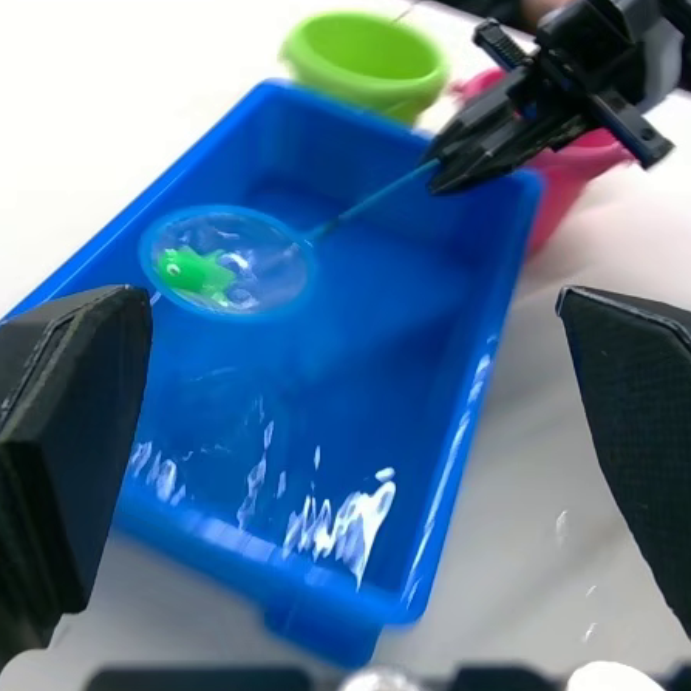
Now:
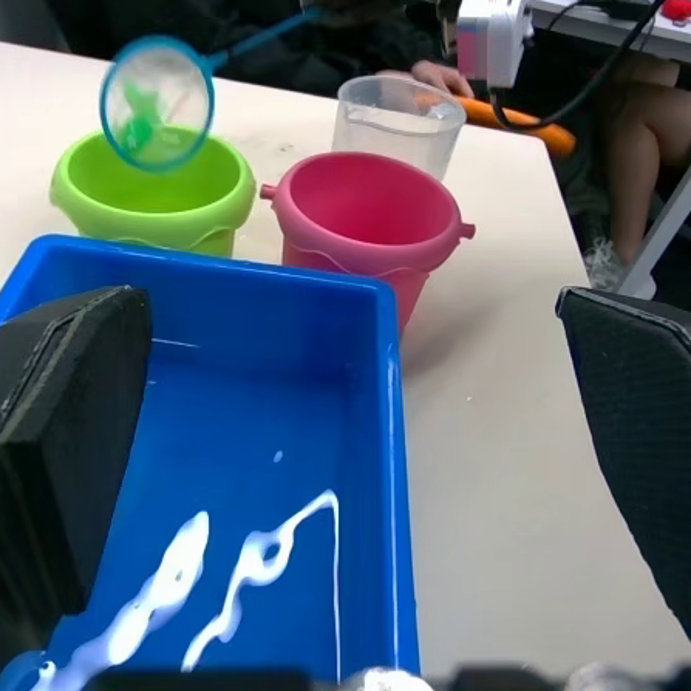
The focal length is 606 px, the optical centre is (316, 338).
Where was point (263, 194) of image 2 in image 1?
[454, 87]
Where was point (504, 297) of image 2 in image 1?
[659, 239]
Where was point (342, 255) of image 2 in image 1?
hidden
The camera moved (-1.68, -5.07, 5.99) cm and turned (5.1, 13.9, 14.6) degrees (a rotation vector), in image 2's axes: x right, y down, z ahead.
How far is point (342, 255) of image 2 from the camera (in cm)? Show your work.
In image 1: hidden, so can't triangulate
Estimated depth ≈ 31.9 cm
